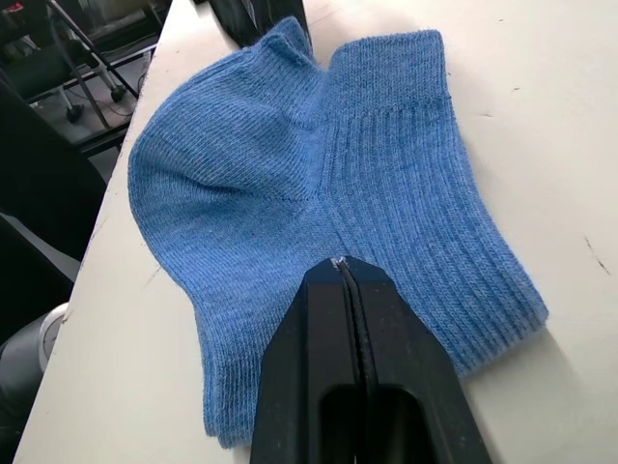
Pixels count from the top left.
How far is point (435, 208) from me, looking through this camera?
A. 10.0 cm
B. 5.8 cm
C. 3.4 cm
A
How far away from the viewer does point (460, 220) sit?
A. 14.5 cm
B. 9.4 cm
B
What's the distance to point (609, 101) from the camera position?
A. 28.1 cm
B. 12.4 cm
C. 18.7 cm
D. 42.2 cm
B
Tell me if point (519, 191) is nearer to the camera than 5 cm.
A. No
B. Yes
A
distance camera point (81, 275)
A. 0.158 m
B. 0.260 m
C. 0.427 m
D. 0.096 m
A
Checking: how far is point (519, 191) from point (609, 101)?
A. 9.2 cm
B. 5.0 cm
B
